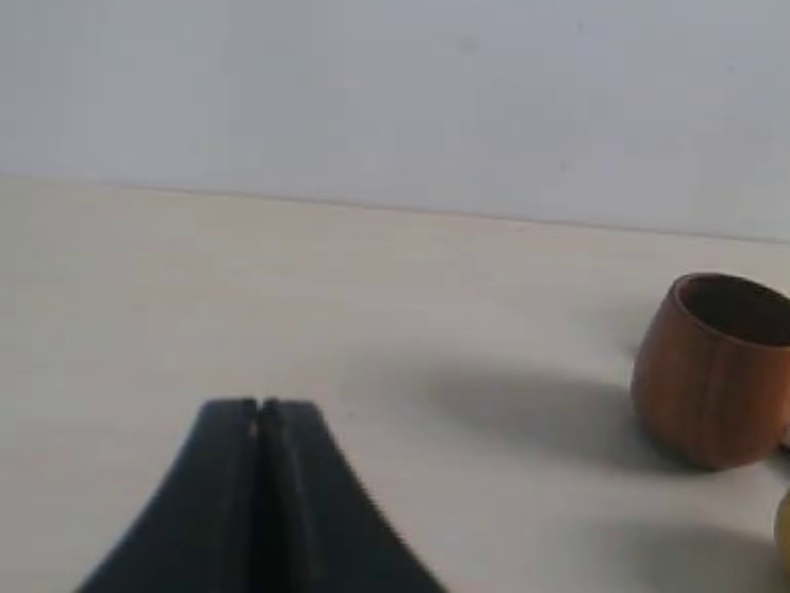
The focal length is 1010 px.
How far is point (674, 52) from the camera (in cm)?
64.8
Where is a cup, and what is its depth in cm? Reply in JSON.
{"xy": [725, 349], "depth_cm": 45.7}
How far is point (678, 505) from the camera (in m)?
0.468
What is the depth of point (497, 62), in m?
0.652
